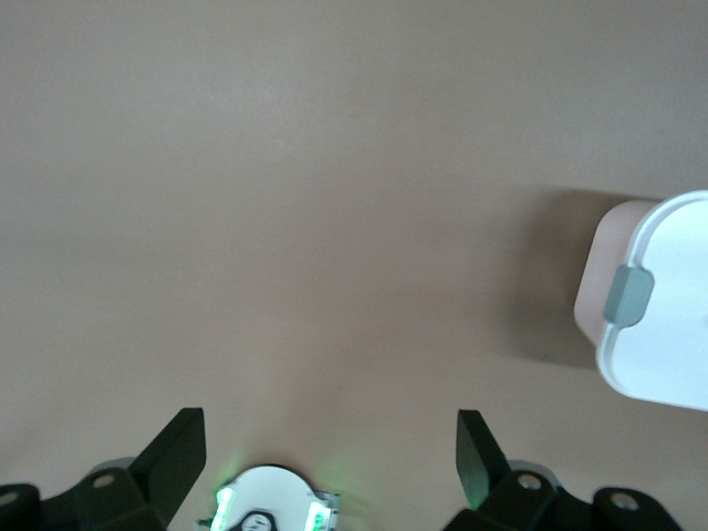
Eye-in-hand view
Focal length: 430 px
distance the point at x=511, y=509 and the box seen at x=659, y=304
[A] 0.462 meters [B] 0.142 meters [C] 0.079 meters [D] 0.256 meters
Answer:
[A] 0.462 meters
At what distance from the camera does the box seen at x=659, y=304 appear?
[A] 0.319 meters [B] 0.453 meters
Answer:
[B] 0.453 meters
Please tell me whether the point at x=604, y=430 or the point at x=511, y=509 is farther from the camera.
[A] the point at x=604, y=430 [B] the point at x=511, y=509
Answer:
[A] the point at x=604, y=430
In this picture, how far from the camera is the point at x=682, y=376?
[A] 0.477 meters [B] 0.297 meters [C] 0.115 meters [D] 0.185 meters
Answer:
[A] 0.477 meters
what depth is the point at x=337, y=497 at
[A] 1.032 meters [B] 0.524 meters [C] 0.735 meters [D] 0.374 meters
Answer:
[C] 0.735 meters
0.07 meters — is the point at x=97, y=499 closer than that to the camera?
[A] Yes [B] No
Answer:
[B] No
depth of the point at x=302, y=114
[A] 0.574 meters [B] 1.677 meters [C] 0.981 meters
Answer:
[A] 0.574 meters
